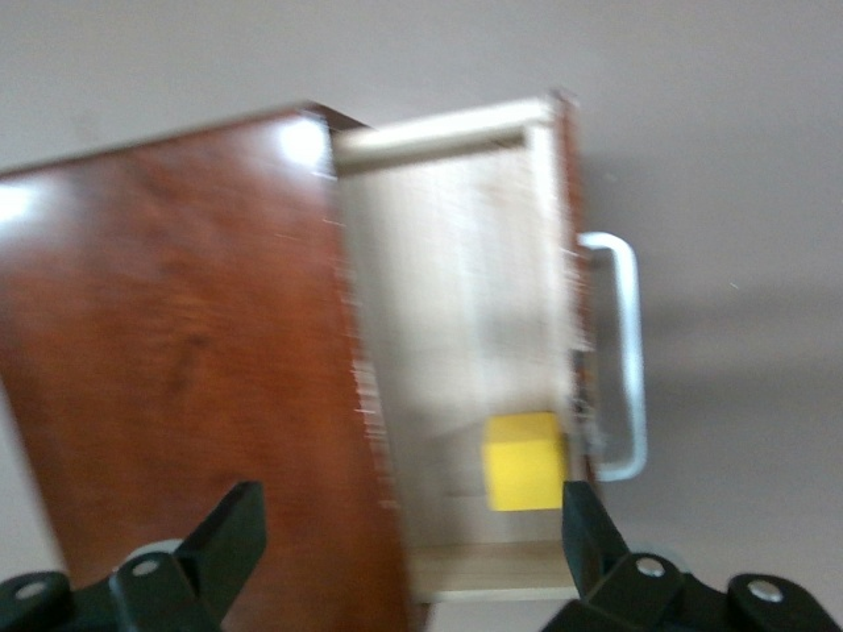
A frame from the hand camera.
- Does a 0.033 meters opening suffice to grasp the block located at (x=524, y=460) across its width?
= no
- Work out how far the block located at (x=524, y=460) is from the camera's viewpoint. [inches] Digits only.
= 11.7
